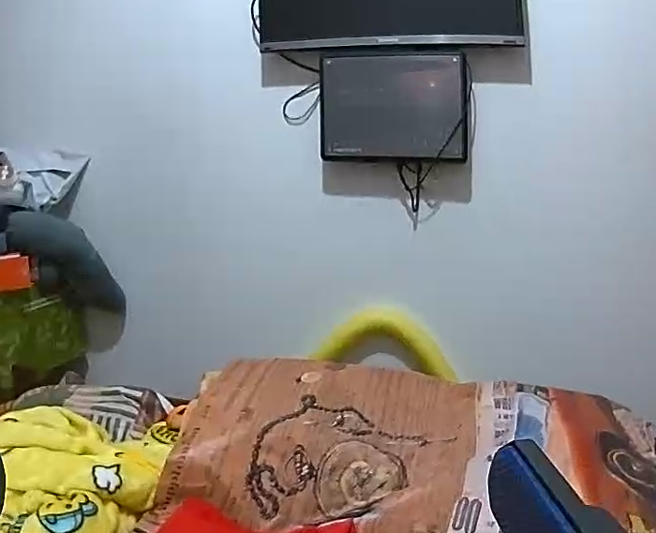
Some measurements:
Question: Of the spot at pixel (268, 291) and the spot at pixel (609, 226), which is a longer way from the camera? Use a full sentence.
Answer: Between the spot at pixel (268, 291) and the spot at pixel (609, 226), the object deeper in the scene is the spot at pixel (268, 291).

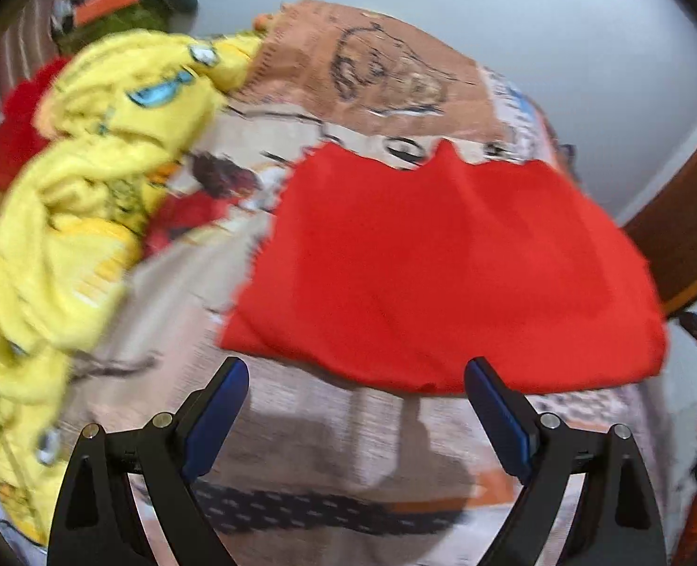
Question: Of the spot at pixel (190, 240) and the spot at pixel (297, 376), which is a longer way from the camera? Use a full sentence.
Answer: Between the spot at pixel (190, 240) and the spot at pixel (297, 376), the object deeper in the scene is the spot at pixel (190, 240).

